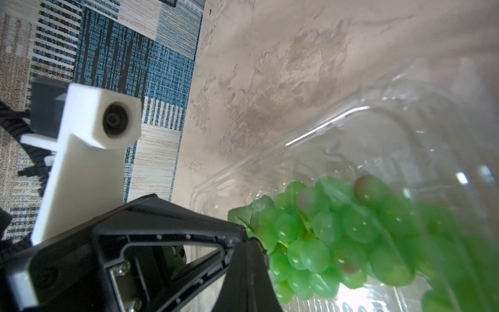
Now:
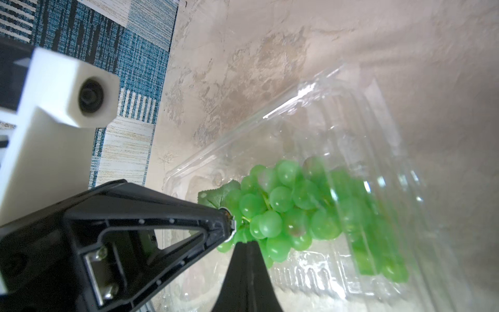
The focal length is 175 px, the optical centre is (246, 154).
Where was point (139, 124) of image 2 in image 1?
[168, 132]
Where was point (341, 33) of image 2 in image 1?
[393, 22]
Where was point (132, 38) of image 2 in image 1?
[160, 49]
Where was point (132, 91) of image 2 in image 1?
[161, 100]
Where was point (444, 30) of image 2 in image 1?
out of view
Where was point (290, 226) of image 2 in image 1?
[340, 261]
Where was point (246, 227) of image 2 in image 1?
[282, 253]
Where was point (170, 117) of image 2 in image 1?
[196, 125]
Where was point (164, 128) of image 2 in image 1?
[191, 136]
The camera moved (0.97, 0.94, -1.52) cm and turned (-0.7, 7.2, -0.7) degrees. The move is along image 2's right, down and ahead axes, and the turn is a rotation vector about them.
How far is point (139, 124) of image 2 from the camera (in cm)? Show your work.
In image 1: (168, 132)
Lens distortion: small
Corrected for the turn = (168, 132) rotated by (0.7, -7.2, 0.7) degrees = (140, 127)
Parallax in y = 127 − 124 = 3 px, too small to triangulate
Estimated depth ≈ 51.2 cm
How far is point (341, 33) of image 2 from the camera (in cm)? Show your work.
In image 1: (393, 22)
Lens distortion: small, but non-square pixels can throw off triangulation
Estimated depth ≈ 16.8 cm
